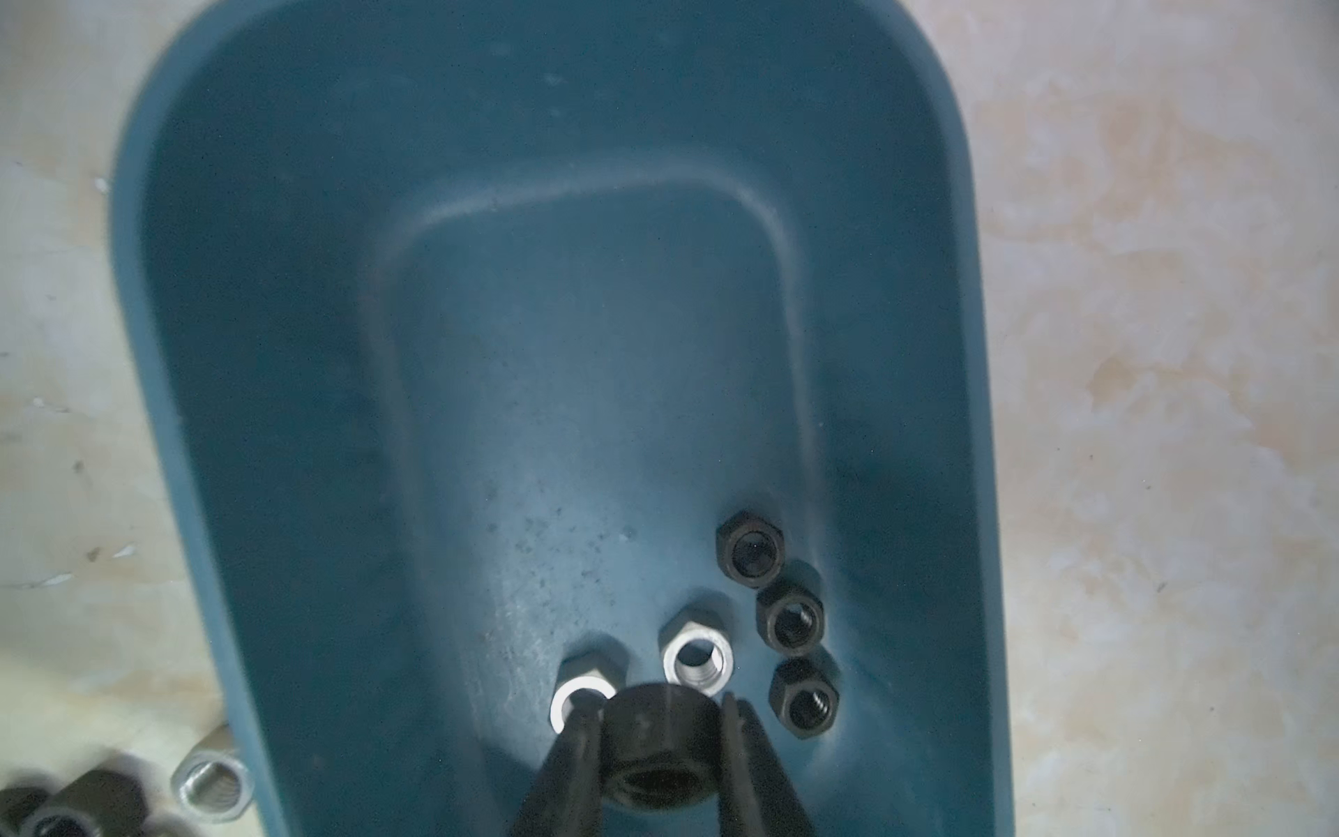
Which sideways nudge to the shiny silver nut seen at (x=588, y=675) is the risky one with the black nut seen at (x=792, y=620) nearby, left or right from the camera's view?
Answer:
right
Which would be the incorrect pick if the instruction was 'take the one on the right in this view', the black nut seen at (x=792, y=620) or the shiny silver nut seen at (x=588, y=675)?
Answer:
the shiny silver nut
